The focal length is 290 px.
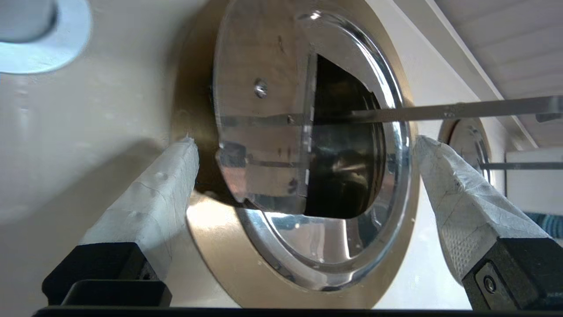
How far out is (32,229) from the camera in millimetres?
108

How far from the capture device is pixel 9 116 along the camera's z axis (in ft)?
0.346

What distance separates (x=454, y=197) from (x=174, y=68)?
143mm

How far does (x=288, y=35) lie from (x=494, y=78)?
0.489m

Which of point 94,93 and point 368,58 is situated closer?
point 94,93

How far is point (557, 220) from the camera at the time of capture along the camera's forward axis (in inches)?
24.34

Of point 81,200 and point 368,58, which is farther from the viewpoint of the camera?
point 368,58

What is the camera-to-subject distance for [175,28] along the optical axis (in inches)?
5.96

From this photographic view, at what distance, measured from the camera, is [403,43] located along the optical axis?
1.098 ft

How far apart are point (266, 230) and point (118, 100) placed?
4.42 inches

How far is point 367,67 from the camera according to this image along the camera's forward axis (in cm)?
26.9

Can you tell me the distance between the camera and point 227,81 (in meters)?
0.128

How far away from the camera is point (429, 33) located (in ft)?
1.205

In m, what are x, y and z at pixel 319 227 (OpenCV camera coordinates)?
(0.029, 0.051, 0.223)

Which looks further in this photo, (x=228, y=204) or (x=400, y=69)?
(x=400, y=69)

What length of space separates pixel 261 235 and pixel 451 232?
0.112 m

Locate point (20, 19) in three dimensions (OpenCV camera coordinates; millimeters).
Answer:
(-98, -53, 106)
